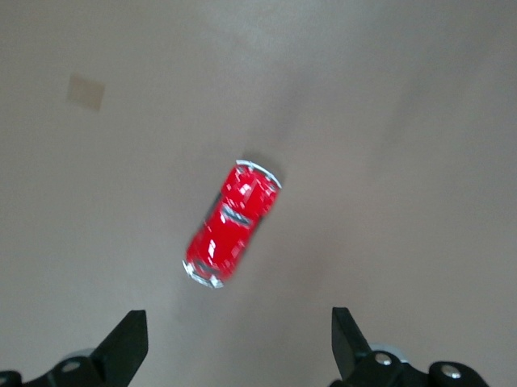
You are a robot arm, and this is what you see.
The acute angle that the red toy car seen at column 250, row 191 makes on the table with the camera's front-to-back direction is 27 deg.
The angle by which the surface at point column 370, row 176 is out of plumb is 90 deg.
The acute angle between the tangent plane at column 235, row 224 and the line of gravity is 86 deg.
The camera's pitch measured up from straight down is 10 deg.
